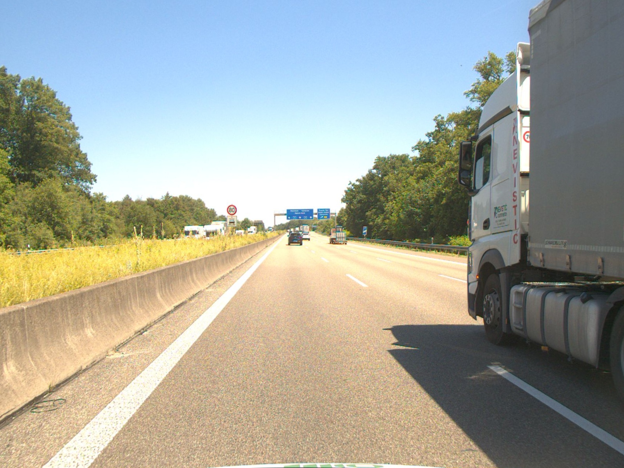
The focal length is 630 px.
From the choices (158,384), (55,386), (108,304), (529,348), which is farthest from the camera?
(108,304)

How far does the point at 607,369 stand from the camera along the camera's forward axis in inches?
239

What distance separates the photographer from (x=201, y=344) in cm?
894

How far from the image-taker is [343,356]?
326 inches

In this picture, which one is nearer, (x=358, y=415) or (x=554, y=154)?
(x=358, y=415)

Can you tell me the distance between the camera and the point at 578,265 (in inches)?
254

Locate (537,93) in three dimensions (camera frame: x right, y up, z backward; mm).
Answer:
(2758, 1634, -7747)

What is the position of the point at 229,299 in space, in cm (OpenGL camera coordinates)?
(-203, -154, -1544)

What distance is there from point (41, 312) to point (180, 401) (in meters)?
1.70

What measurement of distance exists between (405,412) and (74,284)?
4.82 meters

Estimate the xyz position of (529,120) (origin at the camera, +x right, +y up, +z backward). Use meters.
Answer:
(2.75, 1.38, -8.05)

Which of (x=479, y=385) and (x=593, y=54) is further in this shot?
(x=479, y=385)

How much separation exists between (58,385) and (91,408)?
31.3 inches

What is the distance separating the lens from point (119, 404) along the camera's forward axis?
18.7 ft

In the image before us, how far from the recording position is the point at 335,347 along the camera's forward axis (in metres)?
8.94

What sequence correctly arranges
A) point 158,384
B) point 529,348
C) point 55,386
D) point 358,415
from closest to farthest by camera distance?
1. point 358,415
2. point 55,386
3. point 158,384
4. point 529,348

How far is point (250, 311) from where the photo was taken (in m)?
13.0

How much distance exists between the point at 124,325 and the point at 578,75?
6.65 metres

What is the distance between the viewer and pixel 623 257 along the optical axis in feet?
18.5

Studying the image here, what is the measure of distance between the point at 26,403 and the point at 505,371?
5094mm

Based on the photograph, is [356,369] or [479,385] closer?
[479,385]

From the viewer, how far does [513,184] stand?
27.6ft

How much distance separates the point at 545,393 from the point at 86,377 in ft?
15.7
